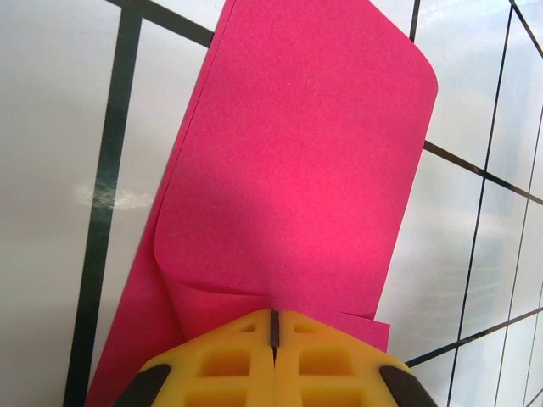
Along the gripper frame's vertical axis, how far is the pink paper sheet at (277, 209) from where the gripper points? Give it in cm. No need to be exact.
Up by 3 centimetres.

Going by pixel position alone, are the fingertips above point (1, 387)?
Yes.

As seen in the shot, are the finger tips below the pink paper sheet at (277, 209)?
Yes.

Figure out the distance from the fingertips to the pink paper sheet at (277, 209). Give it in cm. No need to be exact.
3 centimetres.

